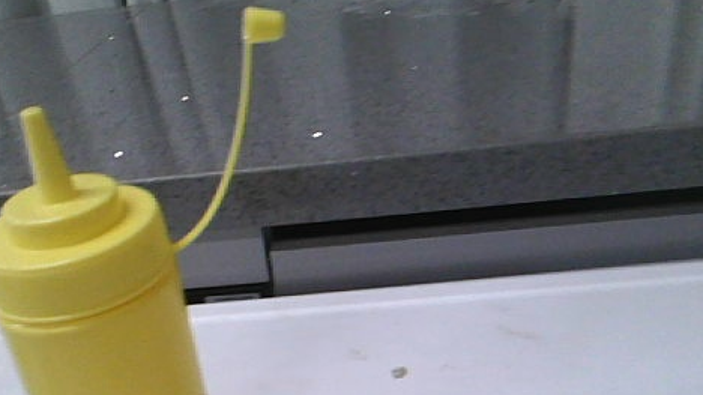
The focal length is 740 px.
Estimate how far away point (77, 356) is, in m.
0.22
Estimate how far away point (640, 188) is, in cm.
44.1
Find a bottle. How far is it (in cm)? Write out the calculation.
Position in the image: (75, 262)
Edges: (22, 379), (187, 324)
Apparent span = sqrt((187 - 22)**2 + (379 - 324)**2) = 174 px
Real span ~ 5.3 cm
Depth = focal length * real span / apparent span = 740 * 5.3 / 174 = 22.5 cm
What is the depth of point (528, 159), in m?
0.44
